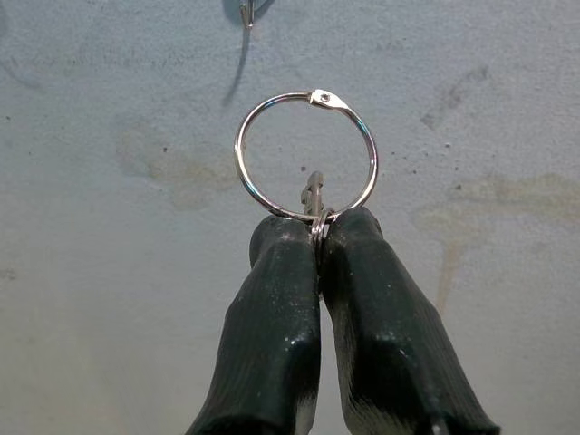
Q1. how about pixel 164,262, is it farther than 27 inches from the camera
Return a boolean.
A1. False

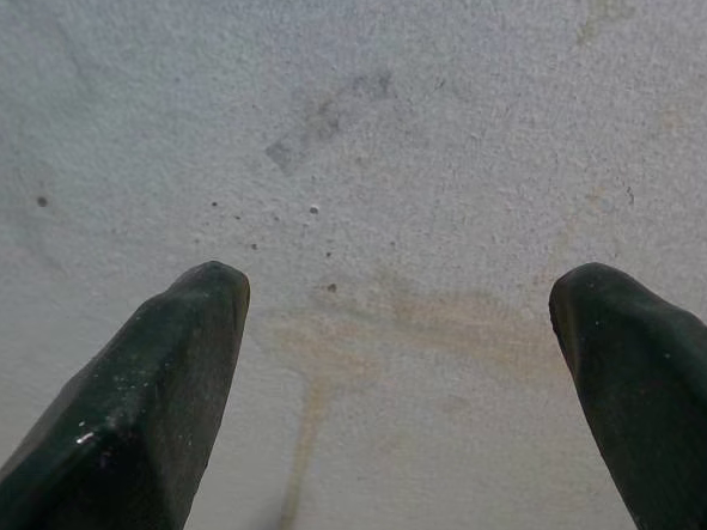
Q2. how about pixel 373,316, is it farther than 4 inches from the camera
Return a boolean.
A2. True

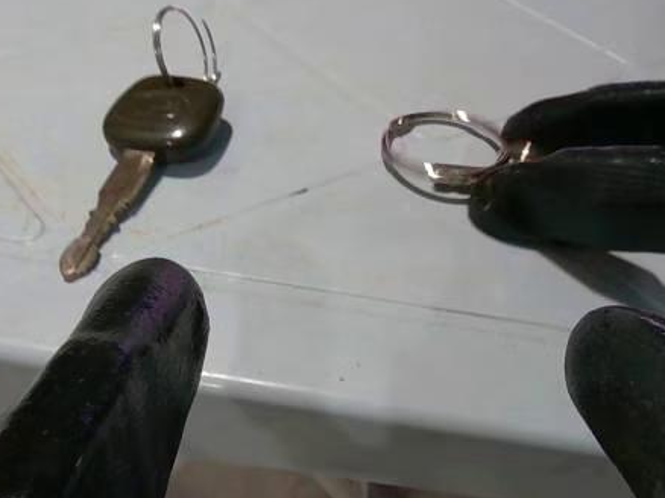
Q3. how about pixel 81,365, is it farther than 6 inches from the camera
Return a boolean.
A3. False

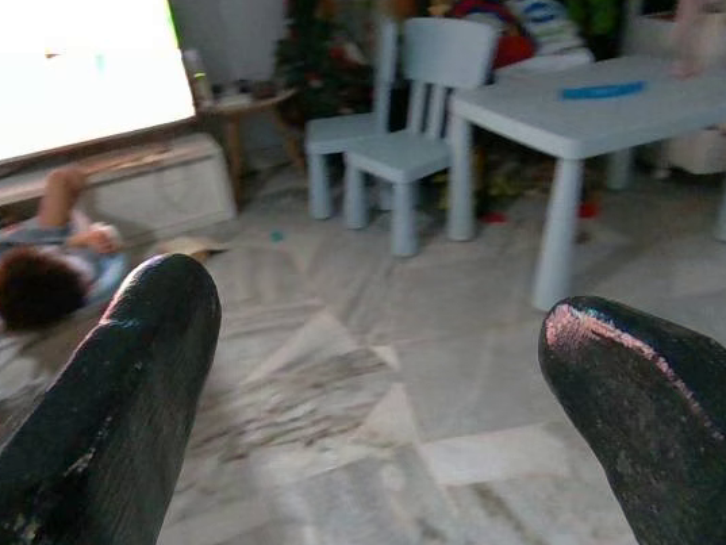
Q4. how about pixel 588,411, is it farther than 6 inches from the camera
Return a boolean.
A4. False

